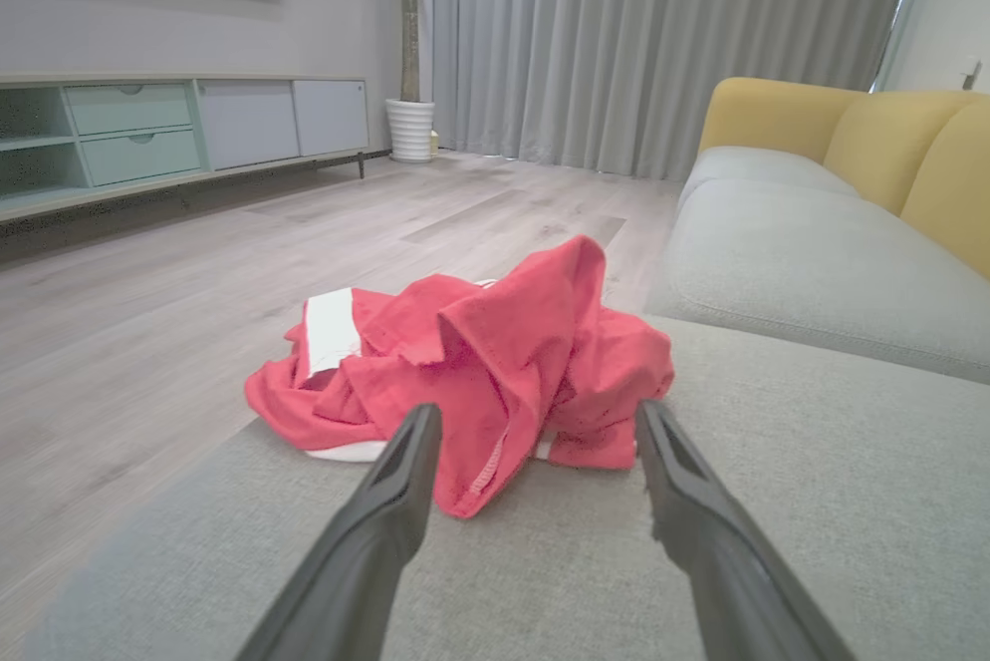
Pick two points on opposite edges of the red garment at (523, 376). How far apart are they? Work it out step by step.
True size ≈ 24.4 cm
Opposite edges: (281, 434), (669, 342)
Size in pixels = √((669 − 281)² + (434 − 342)²) = 399 px
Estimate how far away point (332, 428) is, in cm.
28.5
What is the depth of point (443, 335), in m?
0.22
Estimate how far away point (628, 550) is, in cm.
23.9
